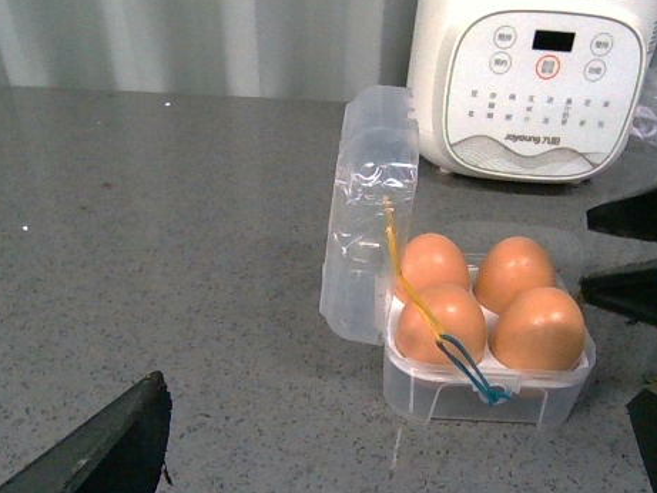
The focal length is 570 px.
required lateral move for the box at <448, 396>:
right
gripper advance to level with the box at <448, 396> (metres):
0.126
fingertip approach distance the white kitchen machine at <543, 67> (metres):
0.393
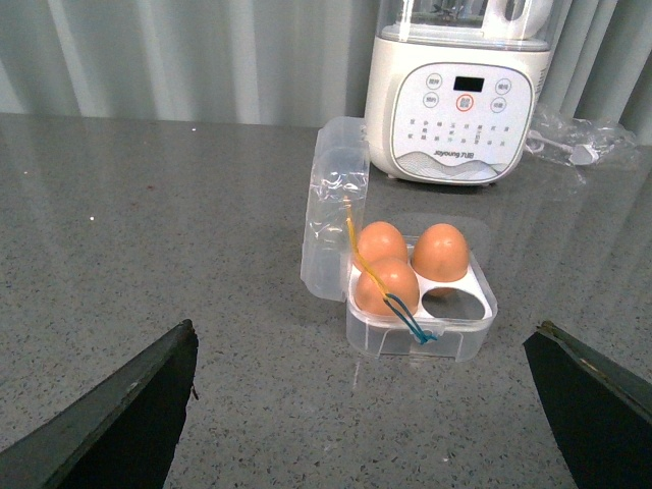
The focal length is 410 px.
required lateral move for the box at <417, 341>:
right
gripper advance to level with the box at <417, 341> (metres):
0.125
